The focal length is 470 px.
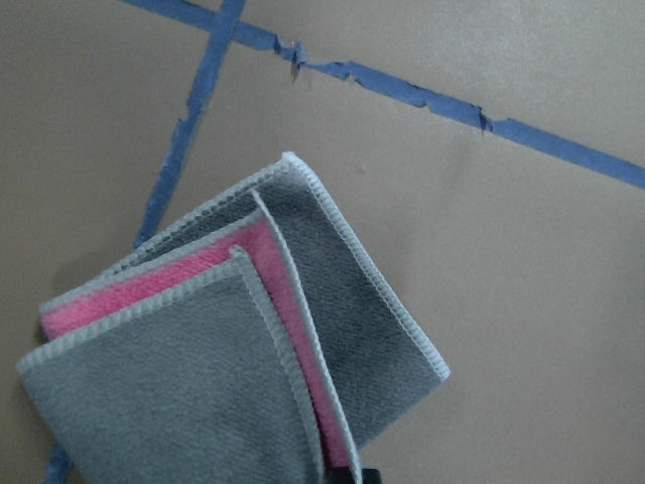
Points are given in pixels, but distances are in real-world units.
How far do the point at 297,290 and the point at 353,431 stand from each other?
65mm

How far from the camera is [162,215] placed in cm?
20.9

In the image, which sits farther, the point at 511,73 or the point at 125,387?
the point at 511,73

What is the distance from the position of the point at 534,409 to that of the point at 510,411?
1.2cm

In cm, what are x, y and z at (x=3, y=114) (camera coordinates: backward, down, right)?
(-20.8, -5.8, -14.2)

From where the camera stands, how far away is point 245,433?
0.182 meters

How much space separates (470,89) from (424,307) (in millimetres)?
106

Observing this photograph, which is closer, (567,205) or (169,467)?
(169,467)

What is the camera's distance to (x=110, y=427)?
0.184 metres

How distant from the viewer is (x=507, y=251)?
0.221m

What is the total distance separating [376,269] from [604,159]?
0.128 meters

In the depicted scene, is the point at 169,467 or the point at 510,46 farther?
the point at 510,46

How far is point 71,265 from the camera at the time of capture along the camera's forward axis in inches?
8.06

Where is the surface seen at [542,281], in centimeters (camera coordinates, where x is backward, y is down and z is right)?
(-22.1, 1.8, 10.4)

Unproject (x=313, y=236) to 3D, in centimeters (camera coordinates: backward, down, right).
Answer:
(-19.8, -0.4, -0.4)

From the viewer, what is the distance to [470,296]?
0.218 m

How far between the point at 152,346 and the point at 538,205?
184 mm

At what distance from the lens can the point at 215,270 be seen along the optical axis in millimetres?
188

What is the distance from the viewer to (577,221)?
0.225 meters

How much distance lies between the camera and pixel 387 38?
0.224 metres

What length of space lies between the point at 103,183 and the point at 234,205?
0.062 metres
